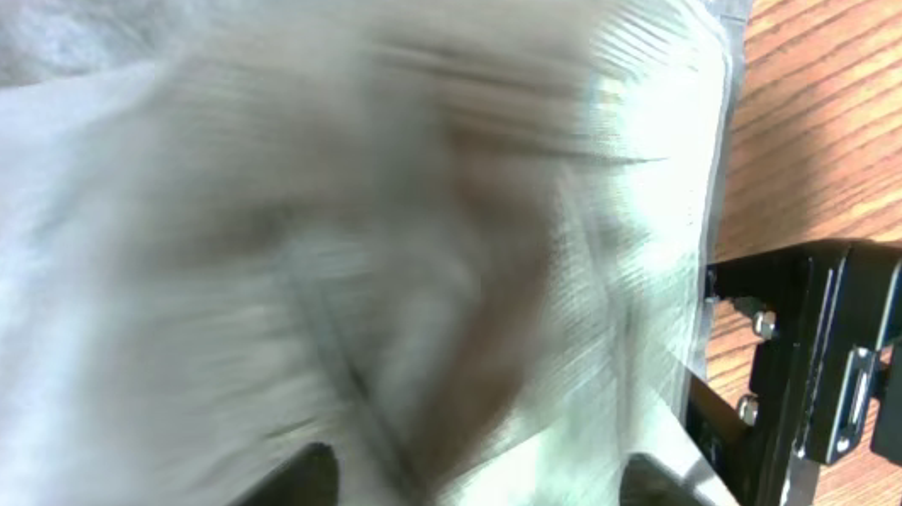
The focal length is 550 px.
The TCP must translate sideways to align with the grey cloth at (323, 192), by 57 mm left.
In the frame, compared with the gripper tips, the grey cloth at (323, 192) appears higher.
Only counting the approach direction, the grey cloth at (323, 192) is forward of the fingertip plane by 122 mm.
